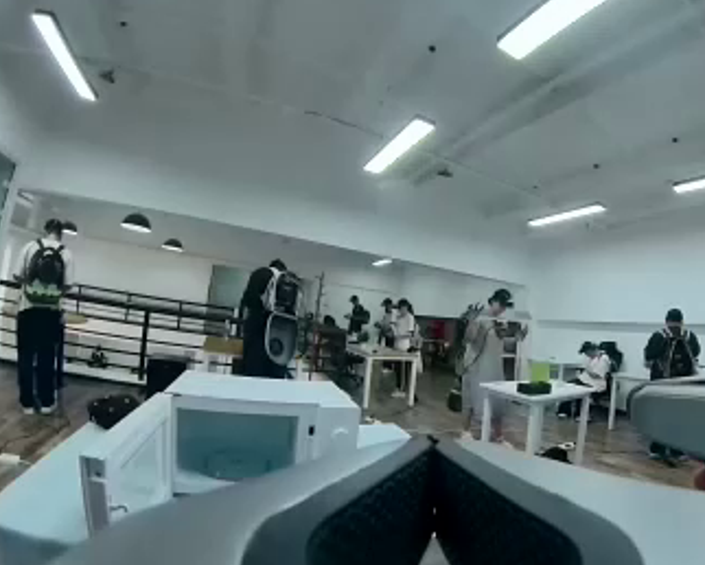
How much is the distance from the spot at x=695, y=160 to the spot at x=583, y=252?
(A) 344 cm
(B) 241 cm

(B) 241 cm

Estimate how far from the lens the spot at x=303, y=176 is.
(A) 100 cm
(B) 270 cm
(C) 443 cm
(D) 164 cm

(C) 443 cm

Tell me by how much the spot at x=583, y=252 is farther from the camera than the spot at x=616, y=432.
(A) 22 cm
(B) 162 cm
(C) 83 cm
(D) 43 cm

(B) 162 cm

Tell me how far into the scene the spot at x=695, y=160 sits, measured from the camera.
(A) 237 cm
(B) 33 cm
(C) 63 cm
(D) 122 cm

(A) 237 cm

Which lies at the greater depth: the spot at x=167, y=108 or the spot at x=410, y=364?
(A) the spot at x=410, y=364
(B) the spot at x=167, y=108

(A) the spot at x=410, y=364

